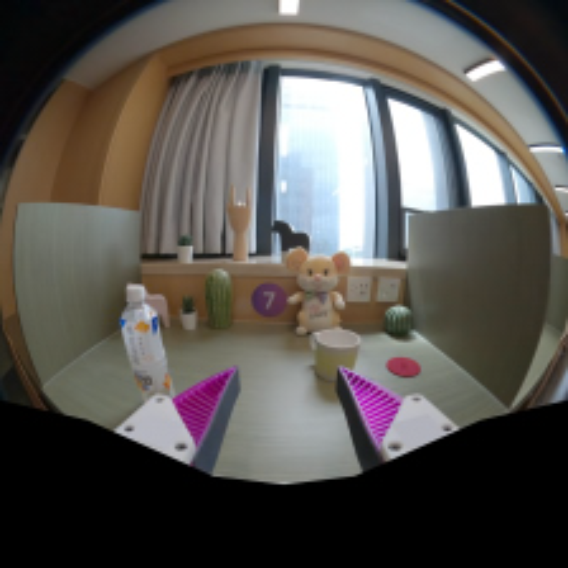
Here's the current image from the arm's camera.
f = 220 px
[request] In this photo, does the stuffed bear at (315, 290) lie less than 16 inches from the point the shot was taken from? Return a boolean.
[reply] False
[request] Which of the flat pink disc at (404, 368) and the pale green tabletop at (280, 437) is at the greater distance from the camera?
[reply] flat pink disc
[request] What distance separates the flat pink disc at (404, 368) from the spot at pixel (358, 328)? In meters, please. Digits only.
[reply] 0.270
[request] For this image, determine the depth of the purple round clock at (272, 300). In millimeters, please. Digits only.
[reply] 737
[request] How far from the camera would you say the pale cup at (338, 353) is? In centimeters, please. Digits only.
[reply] 39.7
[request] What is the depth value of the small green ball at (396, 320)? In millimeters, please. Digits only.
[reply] 616
